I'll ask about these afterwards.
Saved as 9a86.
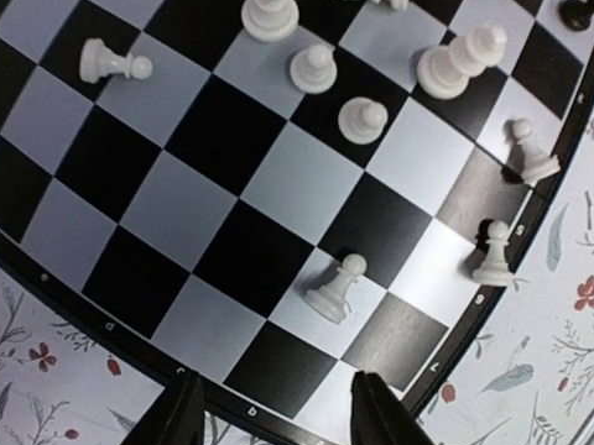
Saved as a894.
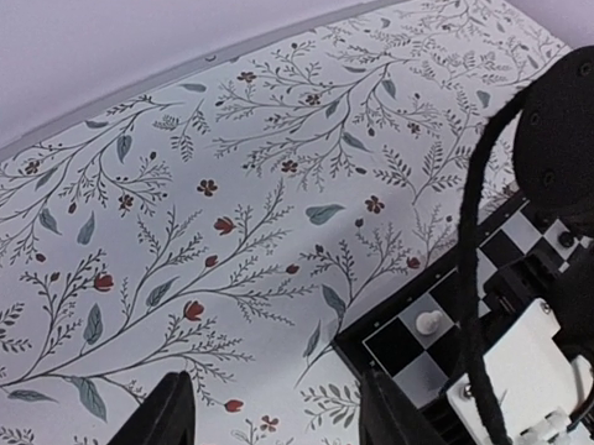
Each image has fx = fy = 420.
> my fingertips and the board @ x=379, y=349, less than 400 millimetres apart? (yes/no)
Yes.
